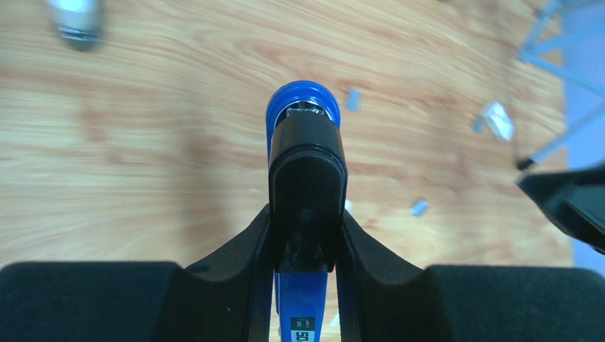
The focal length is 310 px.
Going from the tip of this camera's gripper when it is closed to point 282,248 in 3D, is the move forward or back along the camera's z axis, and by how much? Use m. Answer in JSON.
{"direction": "back", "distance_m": 0.032}

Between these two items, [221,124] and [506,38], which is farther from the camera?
[506,38]

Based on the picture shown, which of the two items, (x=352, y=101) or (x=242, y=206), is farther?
(x=352, y=101)

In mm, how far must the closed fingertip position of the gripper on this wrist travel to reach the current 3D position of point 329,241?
34

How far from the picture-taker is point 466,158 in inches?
17.82

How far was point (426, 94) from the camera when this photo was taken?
0.42 metres

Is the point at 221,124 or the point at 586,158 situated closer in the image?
the point at 221,124

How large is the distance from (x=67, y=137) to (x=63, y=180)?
3.2cm

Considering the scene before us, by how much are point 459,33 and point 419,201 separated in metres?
0.28

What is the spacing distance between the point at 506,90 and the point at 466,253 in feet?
0.96

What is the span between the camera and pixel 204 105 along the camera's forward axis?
0.903 feet

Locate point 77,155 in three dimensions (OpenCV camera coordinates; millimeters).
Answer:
(-172, -14, 228)

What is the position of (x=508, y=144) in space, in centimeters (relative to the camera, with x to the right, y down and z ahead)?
(33.5, -5.0, 51.0)

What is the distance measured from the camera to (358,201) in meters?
0.35

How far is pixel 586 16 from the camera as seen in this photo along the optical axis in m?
0.63

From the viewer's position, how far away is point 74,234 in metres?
0.22

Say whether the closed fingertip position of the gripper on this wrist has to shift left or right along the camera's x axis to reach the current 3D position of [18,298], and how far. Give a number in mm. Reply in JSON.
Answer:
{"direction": "left", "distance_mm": 30}

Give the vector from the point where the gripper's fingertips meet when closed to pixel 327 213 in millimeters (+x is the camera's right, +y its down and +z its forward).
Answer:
(8, -4, -39)

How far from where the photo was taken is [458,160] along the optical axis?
17.42 inches

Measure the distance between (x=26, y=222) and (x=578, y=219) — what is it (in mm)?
437

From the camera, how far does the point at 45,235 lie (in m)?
0.21

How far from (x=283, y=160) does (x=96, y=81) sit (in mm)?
217

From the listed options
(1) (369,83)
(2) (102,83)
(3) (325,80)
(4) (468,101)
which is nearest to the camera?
(2) (102,83)

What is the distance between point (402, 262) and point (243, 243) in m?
0.05

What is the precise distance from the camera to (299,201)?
0.11m

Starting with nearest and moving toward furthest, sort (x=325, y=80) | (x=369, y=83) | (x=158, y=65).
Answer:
(x=158, y=65) → (x=325, y=80) → (x=369, y=83)

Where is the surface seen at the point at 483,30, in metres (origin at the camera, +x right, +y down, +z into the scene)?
(0.287, -0.235, 0.498)
